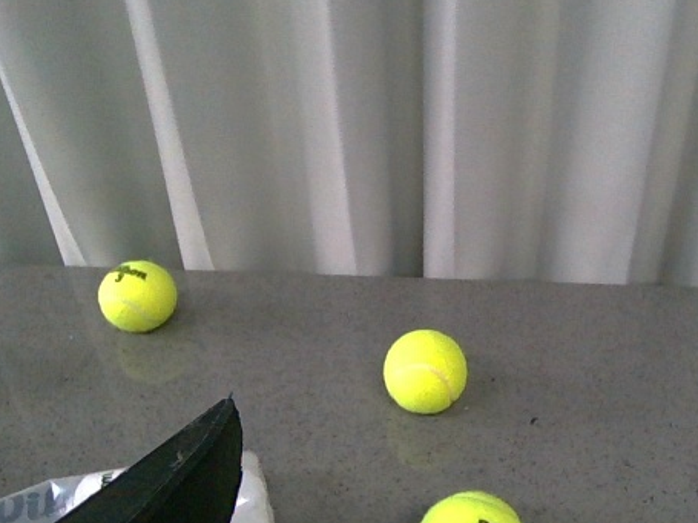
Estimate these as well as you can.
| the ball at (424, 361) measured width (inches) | 2.6 |
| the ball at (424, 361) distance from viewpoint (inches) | 18.5 |
